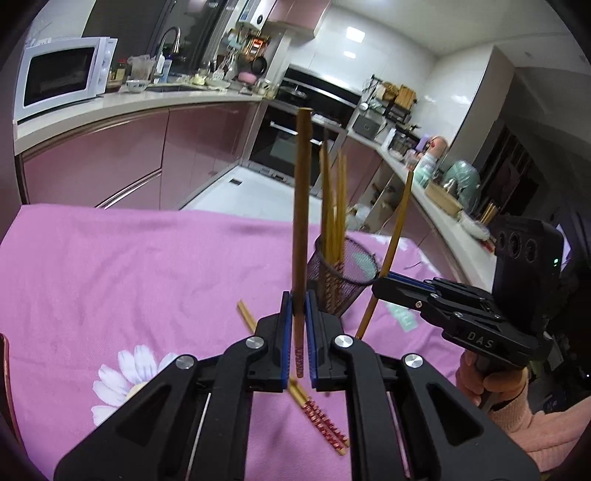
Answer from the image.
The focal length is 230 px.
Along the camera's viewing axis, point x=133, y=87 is 62 cm out.
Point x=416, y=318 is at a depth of 36 cm.
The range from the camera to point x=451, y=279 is 58 cm.
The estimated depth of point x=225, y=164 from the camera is 193 cm.
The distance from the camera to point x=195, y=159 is 129 cm.
